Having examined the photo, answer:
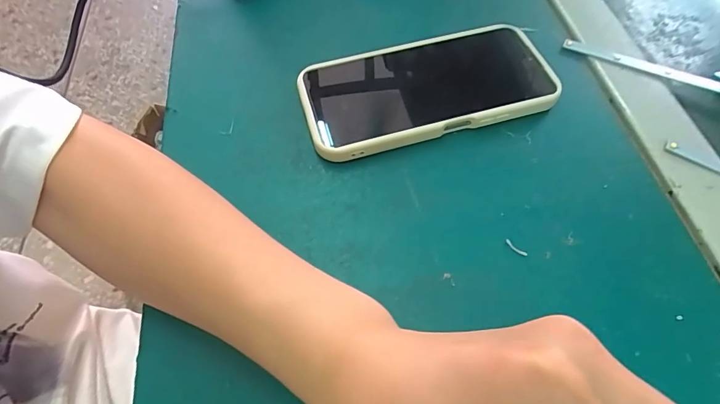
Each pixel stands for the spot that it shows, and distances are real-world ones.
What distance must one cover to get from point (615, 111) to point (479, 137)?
3.75 inches

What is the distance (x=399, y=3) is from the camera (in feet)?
1.121

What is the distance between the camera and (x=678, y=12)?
330mm

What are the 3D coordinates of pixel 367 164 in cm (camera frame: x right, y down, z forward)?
(0.5, -2.3, 26.2)

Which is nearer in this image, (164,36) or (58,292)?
(58,292)

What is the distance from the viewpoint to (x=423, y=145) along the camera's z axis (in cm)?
26.5

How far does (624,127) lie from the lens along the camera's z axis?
0.273 m

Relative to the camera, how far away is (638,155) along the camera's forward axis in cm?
26.1

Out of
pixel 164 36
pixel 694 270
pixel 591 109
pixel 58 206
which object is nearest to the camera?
pixel 58 206

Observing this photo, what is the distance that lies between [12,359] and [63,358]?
3.3 centimetres

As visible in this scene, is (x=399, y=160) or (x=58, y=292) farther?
(x=58, y=292)

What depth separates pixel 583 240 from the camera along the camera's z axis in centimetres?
23.0

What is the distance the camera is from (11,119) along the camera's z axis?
0.189 metres

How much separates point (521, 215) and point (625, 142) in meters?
0.094

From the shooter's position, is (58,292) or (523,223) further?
(58,292)

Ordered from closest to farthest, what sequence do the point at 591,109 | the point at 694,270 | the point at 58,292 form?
1. the point at 694,270
2. the point at 591,109
3. the point at 58,292

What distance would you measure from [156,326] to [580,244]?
0.224 metres

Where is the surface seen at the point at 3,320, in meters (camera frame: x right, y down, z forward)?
(-0.238, 0.079, 0.279)

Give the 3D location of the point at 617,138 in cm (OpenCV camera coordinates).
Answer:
(16.5, -4.0, 26.7)

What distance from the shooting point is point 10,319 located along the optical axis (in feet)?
0.929

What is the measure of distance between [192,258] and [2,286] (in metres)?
0.183

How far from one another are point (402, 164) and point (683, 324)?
16.7 centimetres

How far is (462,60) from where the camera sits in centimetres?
30.0
